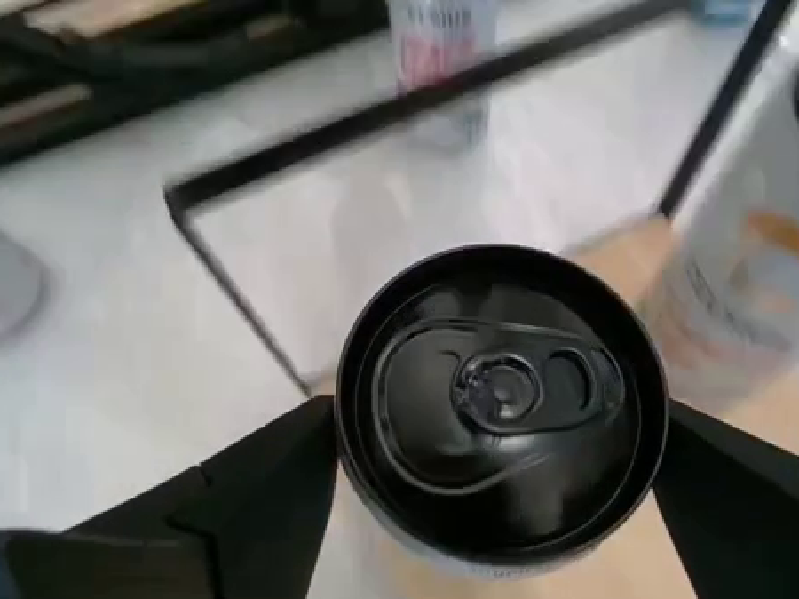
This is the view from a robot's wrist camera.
> Vertical offset of the black-topped can at pixel 503,391 w.r.t. gripper axis, end-effector frame.
Just 0.4 inches up.
